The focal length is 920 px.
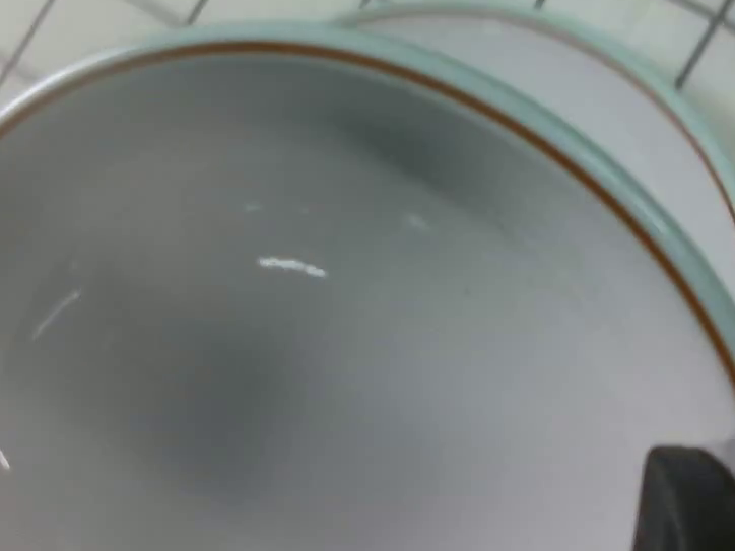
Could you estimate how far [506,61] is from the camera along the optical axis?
0.261m

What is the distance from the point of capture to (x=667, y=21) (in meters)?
0.267

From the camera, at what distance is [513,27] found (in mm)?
261

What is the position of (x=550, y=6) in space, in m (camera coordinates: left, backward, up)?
(-0.054, -0.270, 0.079)

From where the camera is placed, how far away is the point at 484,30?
0.263 metres

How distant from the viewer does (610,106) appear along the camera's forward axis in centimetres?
25.2

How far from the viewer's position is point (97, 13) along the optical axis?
291 millimetres

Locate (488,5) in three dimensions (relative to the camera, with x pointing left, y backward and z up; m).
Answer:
(-0.034, -0.260, 0.076)

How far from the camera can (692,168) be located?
243mm

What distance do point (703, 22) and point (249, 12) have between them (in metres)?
0.135

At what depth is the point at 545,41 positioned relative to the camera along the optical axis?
0.259 meters

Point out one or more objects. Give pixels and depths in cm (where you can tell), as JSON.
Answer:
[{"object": "bowl", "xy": [281, 351]}, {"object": "plate", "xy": [659, 130], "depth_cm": 24.7}]

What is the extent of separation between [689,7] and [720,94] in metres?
0.028
